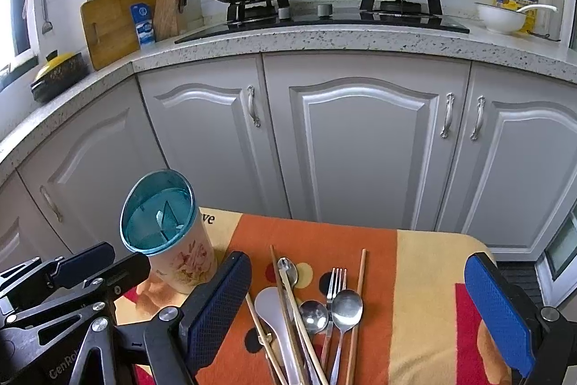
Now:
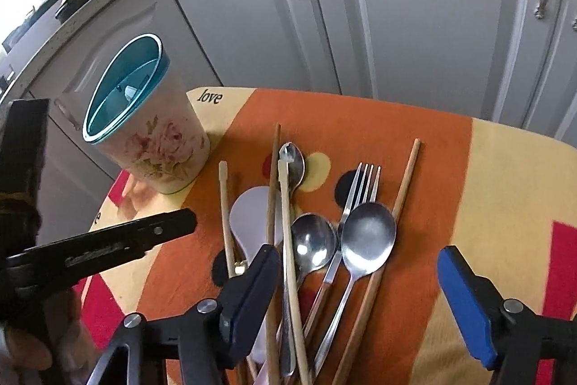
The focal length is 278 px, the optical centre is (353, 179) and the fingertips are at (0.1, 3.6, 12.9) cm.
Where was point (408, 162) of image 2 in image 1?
[361, 264]
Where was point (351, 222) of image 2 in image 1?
[335, 302]
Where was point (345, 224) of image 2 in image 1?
[332, 303]
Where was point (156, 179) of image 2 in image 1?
[184, 283]
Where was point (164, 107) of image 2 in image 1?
[198, 234]
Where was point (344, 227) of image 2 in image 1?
[332, 305]
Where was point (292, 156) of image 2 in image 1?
[286, 267]
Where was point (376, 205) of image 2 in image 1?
[349, 291]
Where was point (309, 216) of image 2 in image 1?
[309, 302]
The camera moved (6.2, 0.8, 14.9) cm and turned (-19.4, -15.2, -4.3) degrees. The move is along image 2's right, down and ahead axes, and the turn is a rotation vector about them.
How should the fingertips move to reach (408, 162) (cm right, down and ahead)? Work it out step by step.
Same point in image 1: (361, 264)
Lens distortion: too large to triangulate
Depth by eye ~ 23.2 cm
Right of the camera = (x - centre x) * depth / focal length = (408 - 353) * 23.2 / 278 = 4.6 cm
Down from the camera = (y - centre y) * depth / focal length = (162 - 179) * 23.2 / 278 = -1.4 cm
From the fingertips = (right, down, depth) - fingertips = (4.6, -1.4, 23.2) - (0.1, 3.6, 12.9) = (4.5, -5.0, 10.3) cm
Is that point where the fingertips would close? no
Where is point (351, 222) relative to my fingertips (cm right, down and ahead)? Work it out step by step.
Same point in image 1: (335, 302)
Lens distortion: small
Corrected for the turn = (335, 302) rotated by (19.4, 15.2, 4.3) degrees = (403, 202)
Shift in x = 403 - 351 = 52 px
Pixels from centre = 403 - 353 = 50 px
Depth = (focal length * move right - pixels from centre * move ahead) / shift = (278 * 6.2 - 50 * 14.9) / 52 = (1723.6 - 745) / 52 = 978.6 / 52 = 18.8 cm
Right of the camera = (x - centre x) * depth / focal length = (351 - 353) * 18.8 / 278 = -0.1 cm
Down from the camera = (y - centre y) * depth / focal length = (222 - 179) * 18.8 / 278 = 2.9 cm
From the fingertips = (right, down, depth) - fingertips = (-0.1, 2.9, 18.8) - (0.1, 3.6, 12.9) = (-0.2, -0.7, 5.9) cm
Is that point where the fingertips would close? no
